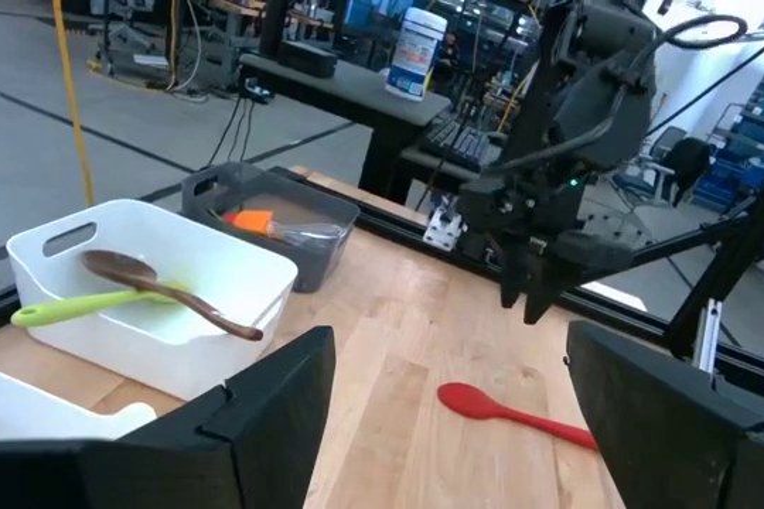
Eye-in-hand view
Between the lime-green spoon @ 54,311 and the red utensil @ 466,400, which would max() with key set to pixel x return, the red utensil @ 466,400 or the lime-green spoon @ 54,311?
the red utensil
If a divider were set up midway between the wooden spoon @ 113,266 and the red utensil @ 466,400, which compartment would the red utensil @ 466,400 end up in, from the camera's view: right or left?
right
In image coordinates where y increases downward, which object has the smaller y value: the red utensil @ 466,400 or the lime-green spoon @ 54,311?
the lime-green spoon
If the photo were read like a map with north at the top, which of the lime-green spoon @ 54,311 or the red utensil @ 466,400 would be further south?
the red utensil
